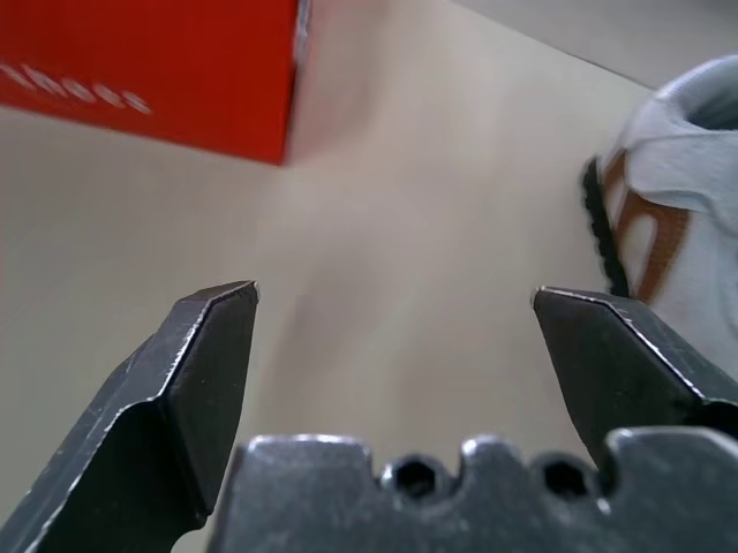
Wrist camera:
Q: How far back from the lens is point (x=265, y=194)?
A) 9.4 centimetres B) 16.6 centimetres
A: B
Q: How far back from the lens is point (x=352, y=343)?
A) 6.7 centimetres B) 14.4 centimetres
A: B
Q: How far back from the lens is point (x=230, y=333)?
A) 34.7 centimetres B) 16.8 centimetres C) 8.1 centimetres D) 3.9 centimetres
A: C
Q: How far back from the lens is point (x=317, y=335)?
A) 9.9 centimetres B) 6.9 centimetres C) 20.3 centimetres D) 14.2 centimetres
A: D
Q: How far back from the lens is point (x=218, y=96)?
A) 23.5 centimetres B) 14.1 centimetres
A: B
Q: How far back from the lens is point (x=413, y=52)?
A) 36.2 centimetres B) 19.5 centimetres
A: B
